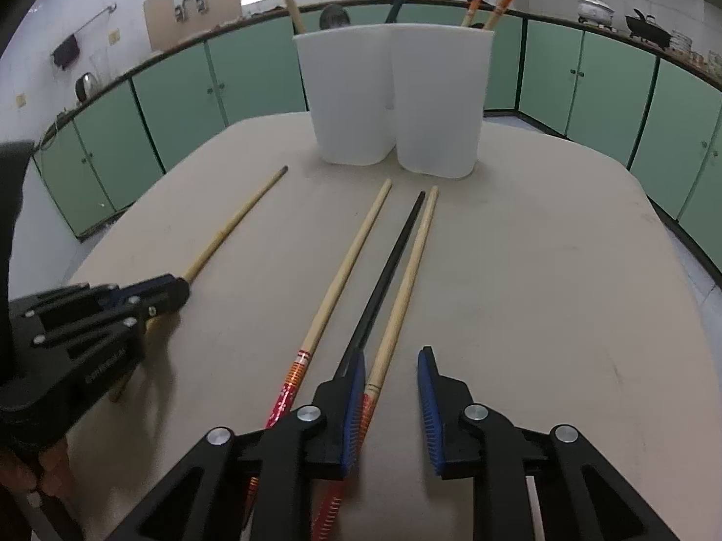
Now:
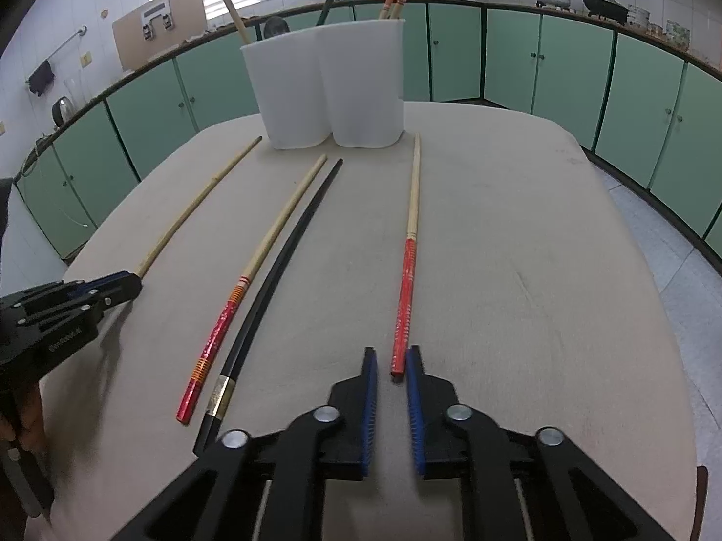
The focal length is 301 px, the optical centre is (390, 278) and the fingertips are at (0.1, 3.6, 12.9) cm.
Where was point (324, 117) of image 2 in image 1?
[388, 131]
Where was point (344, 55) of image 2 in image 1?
[424, 64]
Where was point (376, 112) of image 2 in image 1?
[453, 134]
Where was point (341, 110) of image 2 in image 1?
[410, 125]
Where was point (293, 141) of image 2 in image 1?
[349, 156]
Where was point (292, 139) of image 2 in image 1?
[348, 154]
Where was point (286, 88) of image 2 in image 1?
[348, 93]
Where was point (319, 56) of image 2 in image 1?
[390, 57]
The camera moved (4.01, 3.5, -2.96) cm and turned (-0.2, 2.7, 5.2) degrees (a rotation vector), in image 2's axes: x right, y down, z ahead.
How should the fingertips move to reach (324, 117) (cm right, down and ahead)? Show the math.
Match in image 1: (388, 131)
Lens distortion: too large to triangulate
Depth ≈ 25.7 cm
Right of the camera ≈ -6.4 cm
Down from the camera ≈ -15.7 cm
Offset = (right, down, depth) - fingertips = (-6.4, -15.7, 25.7) - (0.1, 3.6, 12.9) = (-6.5, -19.3, 12.8) cm
Would closing now pinch that exact spot? no
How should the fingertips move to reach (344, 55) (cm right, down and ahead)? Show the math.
Match in image 1: (424, 64)
Lens distortion: too large to triangulate
Depth ≈ 19.1 cm
Right of the camera ≈ -3.7 cm
Down from the camera ≈ -18.0 cm
Offset = (right, down, depth) - fingertips = (-3.7, -18.0, 19.1) - (0.1, 3.6, 12.9) = (-3.8, -21.6, 6.2) cm
Would closing now pinch that exact spot? no
